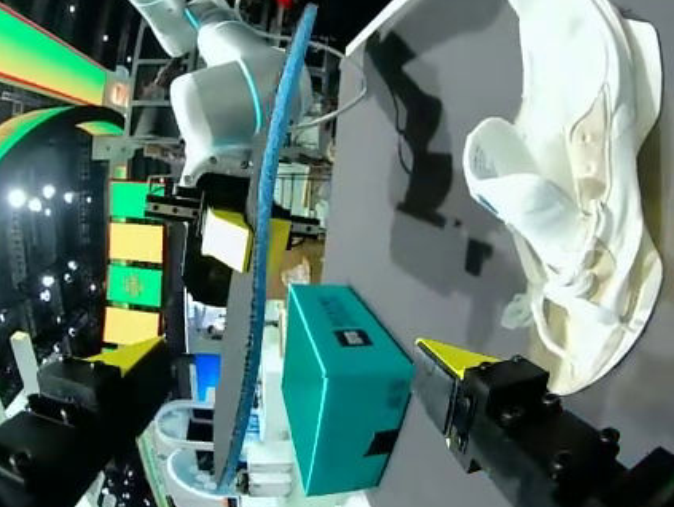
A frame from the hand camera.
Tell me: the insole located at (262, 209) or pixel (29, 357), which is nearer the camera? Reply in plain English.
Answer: The insole located at (262, 209) is closer.
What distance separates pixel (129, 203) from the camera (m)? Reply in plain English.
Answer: About 6.06 meters.
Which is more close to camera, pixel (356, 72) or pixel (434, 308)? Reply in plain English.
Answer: Pixel (434, 308) is nearer the lens.
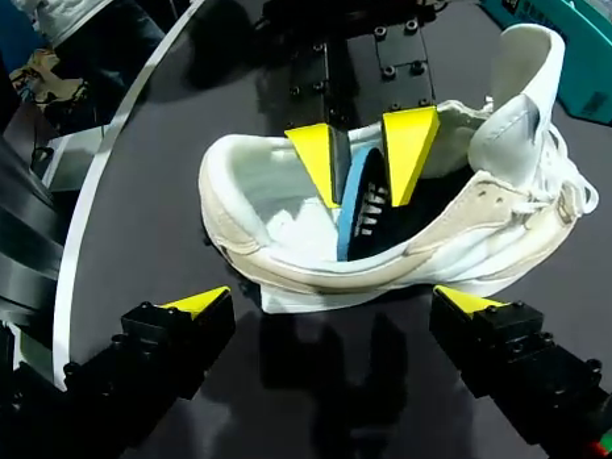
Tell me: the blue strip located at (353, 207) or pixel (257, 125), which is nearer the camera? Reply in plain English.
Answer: The blue strip located at (353, 207) is closer.
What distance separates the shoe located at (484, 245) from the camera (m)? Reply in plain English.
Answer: About 0.13 meters.
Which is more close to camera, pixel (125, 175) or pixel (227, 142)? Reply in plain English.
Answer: Pixel (227, 142) is nearer the lens.
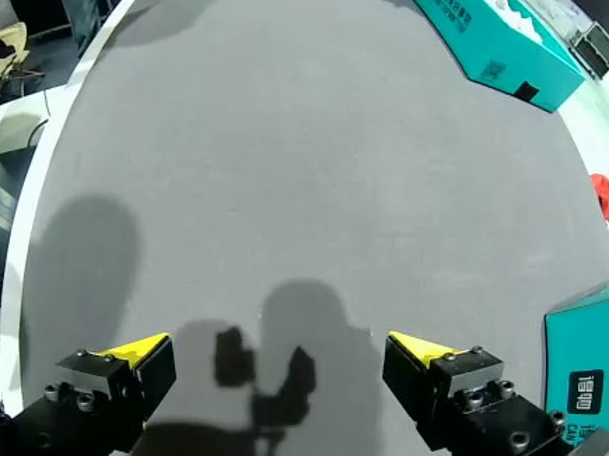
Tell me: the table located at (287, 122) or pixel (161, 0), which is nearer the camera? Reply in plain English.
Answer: The table located at (287, 122) is closer.
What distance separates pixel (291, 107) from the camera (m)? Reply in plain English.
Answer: About 0.32 meters.
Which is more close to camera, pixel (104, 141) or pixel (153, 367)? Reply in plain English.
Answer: Pixel (153, 367) is nearer the lens.
